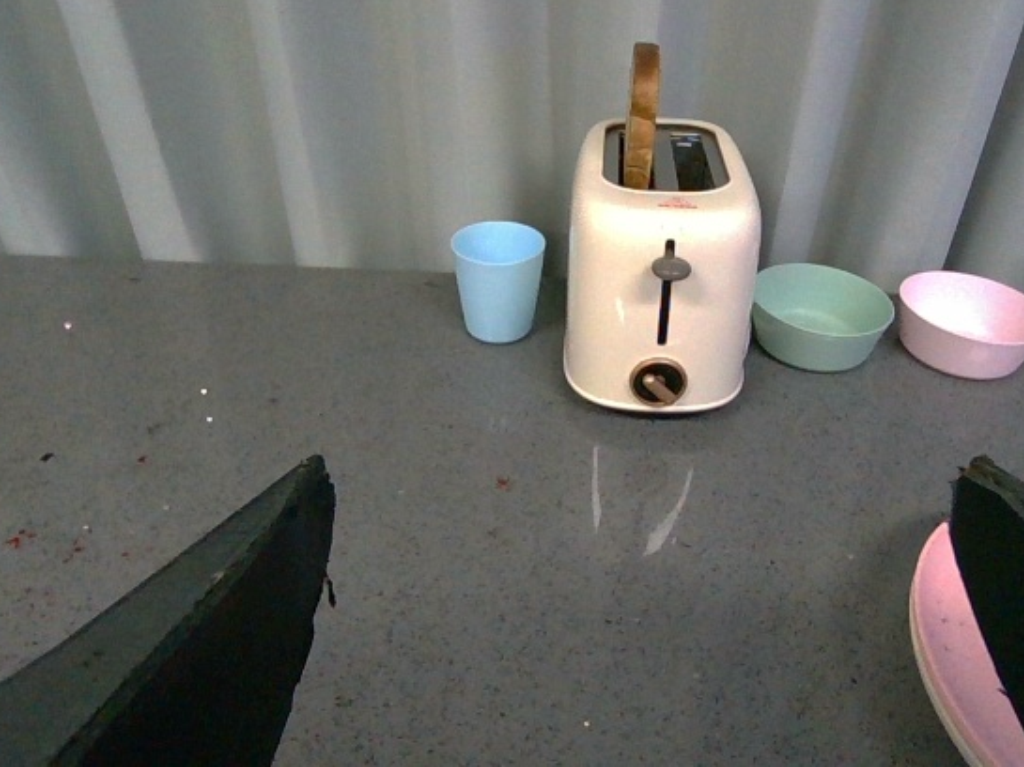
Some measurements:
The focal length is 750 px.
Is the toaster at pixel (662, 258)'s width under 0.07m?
No.
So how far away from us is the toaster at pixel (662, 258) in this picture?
Maybe 47.0cm.
